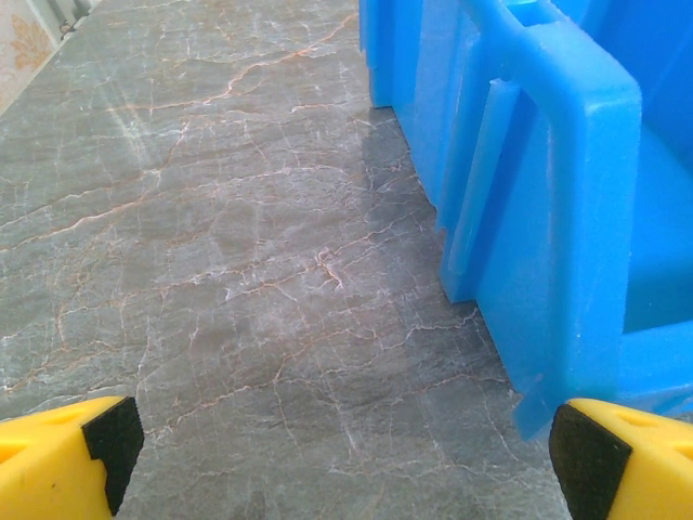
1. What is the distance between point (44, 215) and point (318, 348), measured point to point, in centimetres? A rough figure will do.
Best guess: 17 cm.
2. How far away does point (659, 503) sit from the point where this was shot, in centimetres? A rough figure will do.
The camera is 6 cm from point (659, 503).
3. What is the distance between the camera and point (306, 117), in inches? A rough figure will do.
The camera is 10 in from point (306, 117).
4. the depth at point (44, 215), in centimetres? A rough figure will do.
Depth: 22 cm.
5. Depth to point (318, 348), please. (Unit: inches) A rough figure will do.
Roughly 7 in.
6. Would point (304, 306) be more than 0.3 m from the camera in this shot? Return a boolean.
false
